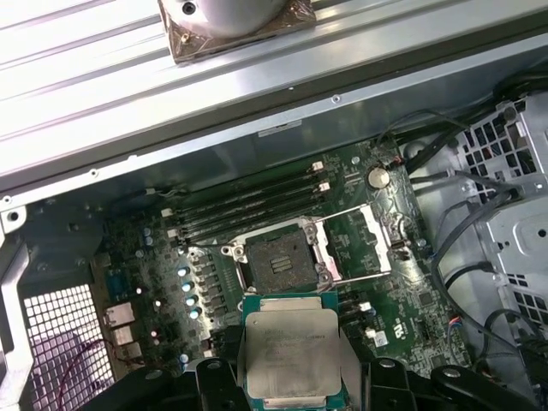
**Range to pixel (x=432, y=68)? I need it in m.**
0.184 m

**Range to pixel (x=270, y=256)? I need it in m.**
0.323 m

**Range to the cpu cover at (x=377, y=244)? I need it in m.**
0.325 m

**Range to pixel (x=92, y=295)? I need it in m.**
0.292 m

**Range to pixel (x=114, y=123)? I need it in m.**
0.357 m

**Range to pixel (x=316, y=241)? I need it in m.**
0.320 m

